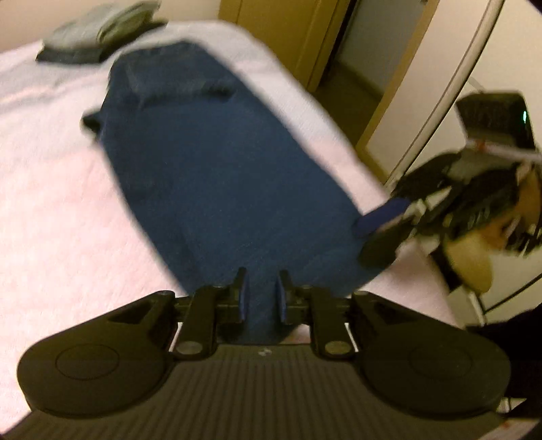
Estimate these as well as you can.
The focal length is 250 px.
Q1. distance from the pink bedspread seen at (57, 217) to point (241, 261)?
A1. 18.5 cm.

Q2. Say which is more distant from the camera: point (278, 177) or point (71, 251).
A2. Point (278, 177).

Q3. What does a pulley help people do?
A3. It helps them lift heavy loads by changing the direction of a pull or reducing the force needed.

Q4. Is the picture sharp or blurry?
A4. Somewhat blurry

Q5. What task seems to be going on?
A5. Handling or folding a garment

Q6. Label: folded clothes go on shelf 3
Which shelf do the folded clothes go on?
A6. Shelf 3

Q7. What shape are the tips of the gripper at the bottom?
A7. Narrow and pointed

